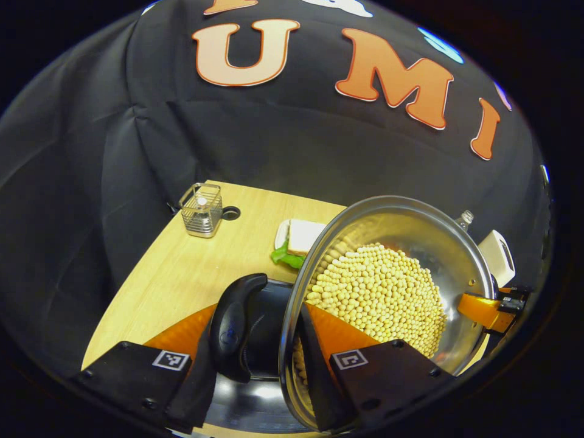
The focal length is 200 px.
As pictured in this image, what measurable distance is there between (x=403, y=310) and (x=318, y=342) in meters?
0.142

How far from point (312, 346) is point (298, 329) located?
2.9 centimetres

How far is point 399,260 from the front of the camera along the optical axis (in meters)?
0.214

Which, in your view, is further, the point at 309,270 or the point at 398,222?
the point at 398,222

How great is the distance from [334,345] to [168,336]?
0.092 m

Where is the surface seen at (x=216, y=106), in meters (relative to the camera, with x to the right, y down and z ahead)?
(-0.227, -0.424, 0.501)

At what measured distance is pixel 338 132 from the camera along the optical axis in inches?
20.67

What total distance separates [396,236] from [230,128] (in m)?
0.600

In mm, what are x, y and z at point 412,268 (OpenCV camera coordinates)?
(158, 69, 210)

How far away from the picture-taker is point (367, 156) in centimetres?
56.1

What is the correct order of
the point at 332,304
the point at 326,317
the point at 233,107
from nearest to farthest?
the point at 326,317 < the point at 332,304 < the point at 233,107

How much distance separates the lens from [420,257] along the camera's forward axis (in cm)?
22.1

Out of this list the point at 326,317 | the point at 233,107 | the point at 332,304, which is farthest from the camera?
the point at 233,107

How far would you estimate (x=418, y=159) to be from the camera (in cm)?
51.7

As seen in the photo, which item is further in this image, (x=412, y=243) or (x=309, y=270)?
(x=412, y=243)

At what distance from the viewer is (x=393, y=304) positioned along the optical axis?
172 millimetres

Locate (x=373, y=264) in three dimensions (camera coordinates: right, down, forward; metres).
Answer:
(0.095, 0.057, 0.203)

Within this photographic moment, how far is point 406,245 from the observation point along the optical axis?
22.3 cm

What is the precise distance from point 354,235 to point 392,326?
121 mm

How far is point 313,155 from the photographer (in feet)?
1.952

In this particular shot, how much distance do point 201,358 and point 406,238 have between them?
0.250 m

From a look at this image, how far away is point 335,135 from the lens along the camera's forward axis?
0.533m

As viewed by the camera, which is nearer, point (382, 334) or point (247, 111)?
point (382, 334)
